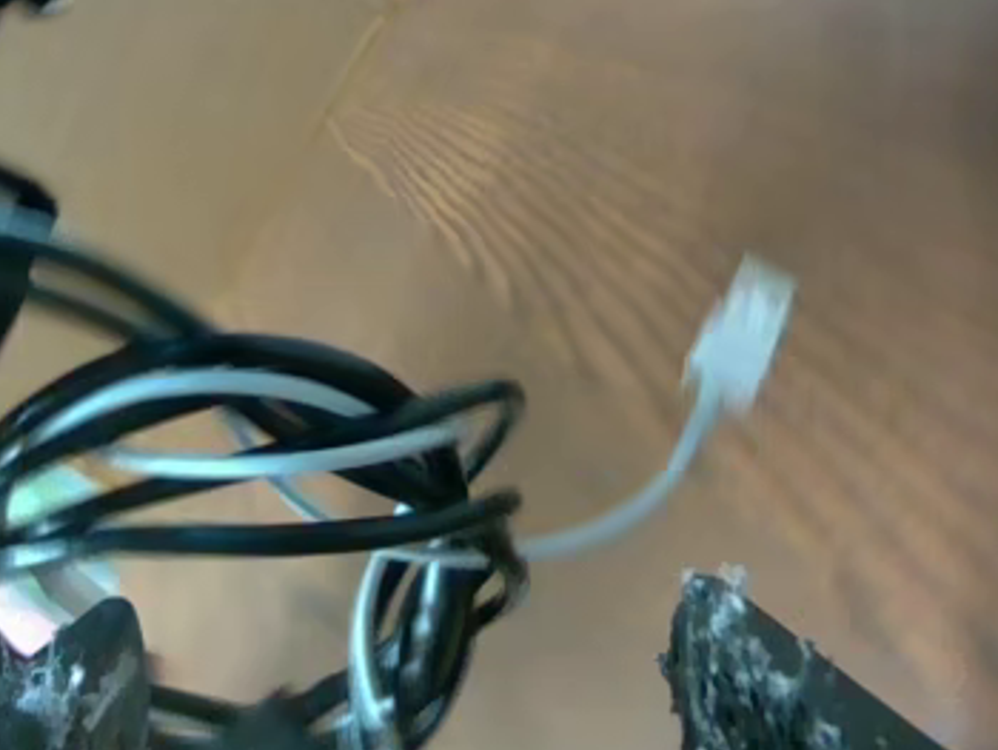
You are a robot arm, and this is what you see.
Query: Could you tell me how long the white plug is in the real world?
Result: Looks like 51mm.
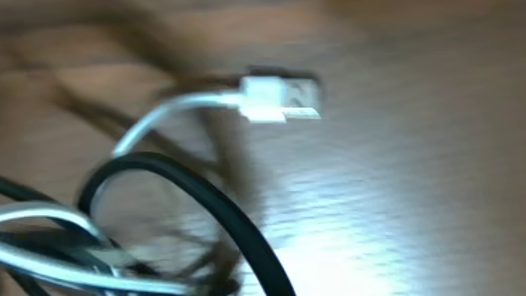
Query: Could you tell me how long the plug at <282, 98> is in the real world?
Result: Looks like 28mm.
